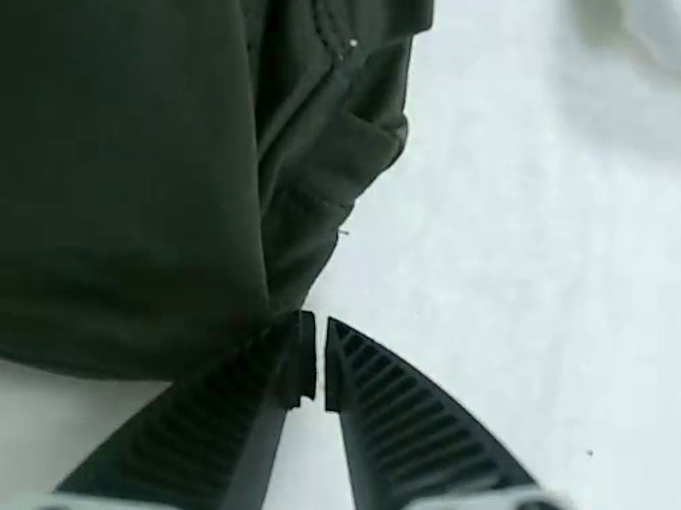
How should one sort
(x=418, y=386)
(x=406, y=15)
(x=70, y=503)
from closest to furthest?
(x=70, y=503) → (x=418, y=386) → (x=406, y=15)

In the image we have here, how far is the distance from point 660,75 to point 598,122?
19 millimetres

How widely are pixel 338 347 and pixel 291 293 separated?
0.018 metres

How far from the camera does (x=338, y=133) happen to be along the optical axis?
128 millimetres

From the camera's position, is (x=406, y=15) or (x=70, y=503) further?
(x=406, y=15)

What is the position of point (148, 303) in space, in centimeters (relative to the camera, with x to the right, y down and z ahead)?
(-4.0, 1.0, 12.6)

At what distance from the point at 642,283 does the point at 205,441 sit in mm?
105

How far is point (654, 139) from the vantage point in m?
0.142

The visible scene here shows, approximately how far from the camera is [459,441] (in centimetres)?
9.2

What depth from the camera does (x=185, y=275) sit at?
0.125 metres

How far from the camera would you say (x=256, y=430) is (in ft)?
0.319

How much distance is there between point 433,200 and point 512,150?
0.072 feet

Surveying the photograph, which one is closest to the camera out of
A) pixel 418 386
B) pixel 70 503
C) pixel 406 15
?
pixel 70 503

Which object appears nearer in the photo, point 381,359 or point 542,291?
point 381,359

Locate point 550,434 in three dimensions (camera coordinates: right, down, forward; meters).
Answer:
(0.047, 0.041, 0.137)

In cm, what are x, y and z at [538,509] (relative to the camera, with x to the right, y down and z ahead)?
(2.5, 3.2, 7.7)

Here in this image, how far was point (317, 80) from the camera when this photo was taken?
124mm

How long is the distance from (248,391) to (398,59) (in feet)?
0.249

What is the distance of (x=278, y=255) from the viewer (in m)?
0.128

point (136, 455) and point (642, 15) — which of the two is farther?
point (642, 15)

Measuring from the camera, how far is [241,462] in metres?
0.090

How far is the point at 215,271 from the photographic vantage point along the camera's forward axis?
0.125 m
